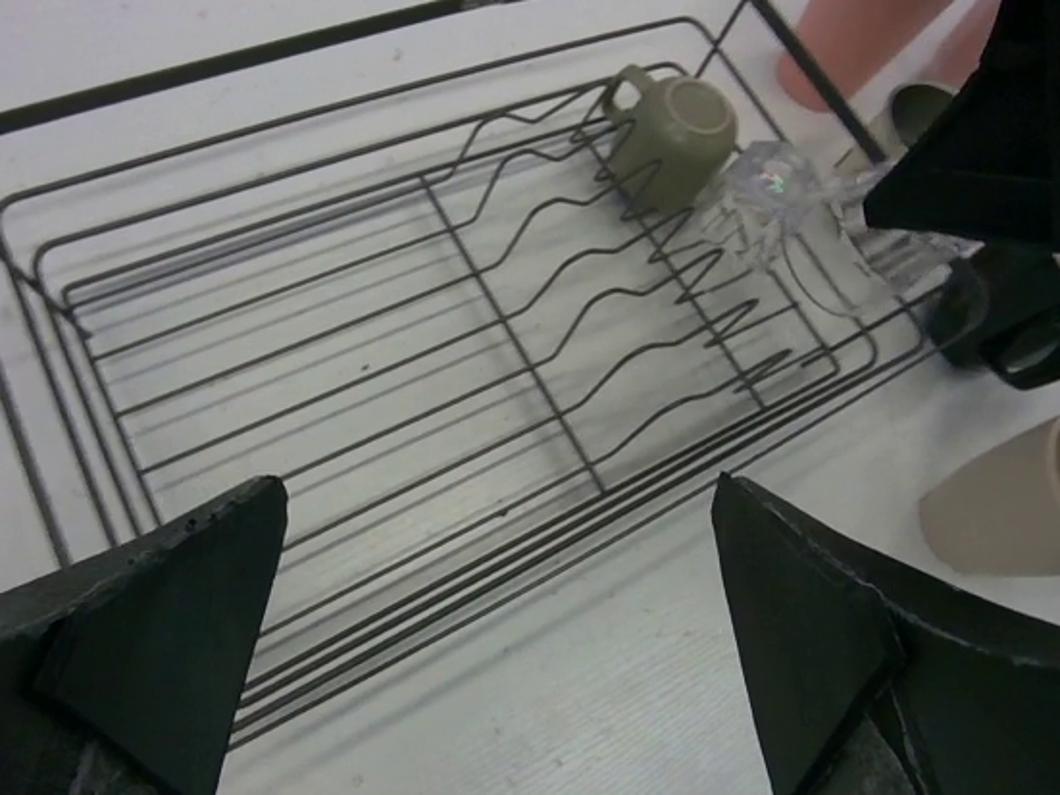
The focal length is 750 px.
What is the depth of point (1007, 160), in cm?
25.2
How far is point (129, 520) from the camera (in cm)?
34.4
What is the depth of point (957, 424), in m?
0.47
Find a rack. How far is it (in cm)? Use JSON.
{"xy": [395, 297], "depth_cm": 41.6}
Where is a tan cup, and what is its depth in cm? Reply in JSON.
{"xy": [1041, 507], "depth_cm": 35.1}
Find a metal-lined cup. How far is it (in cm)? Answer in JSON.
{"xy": [912, 108], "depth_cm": 46.5}
